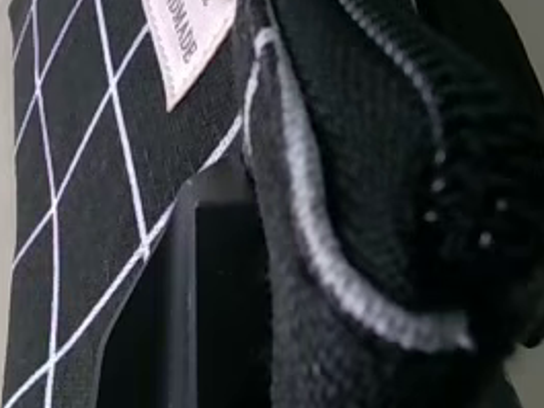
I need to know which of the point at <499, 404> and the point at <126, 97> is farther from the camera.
the point at <126, 97>
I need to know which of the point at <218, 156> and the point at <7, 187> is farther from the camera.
the point at <7, 187>
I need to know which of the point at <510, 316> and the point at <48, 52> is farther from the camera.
the point at <48, 52>
